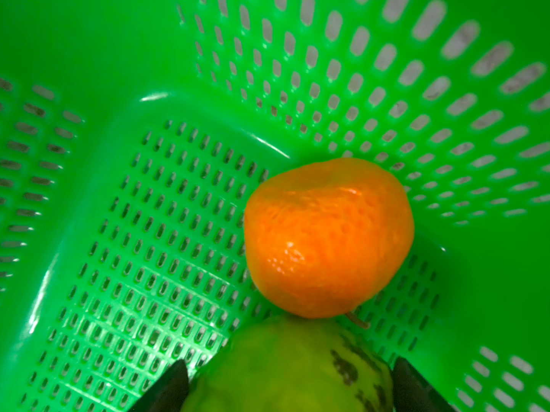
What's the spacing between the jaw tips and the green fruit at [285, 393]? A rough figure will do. 1 in
